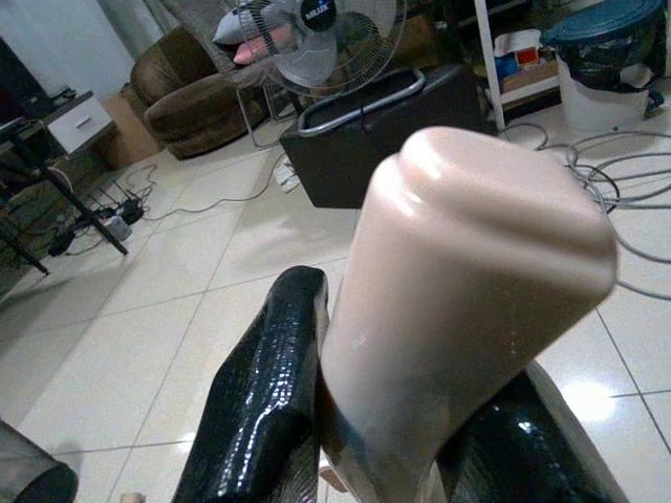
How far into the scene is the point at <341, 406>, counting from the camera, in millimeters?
63mm
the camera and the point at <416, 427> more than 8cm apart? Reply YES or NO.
NO
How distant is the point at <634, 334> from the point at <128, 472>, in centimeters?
110.4cm
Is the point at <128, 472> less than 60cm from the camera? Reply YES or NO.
NO
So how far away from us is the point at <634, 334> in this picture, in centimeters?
77.4cm
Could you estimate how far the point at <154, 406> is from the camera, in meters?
1.113m
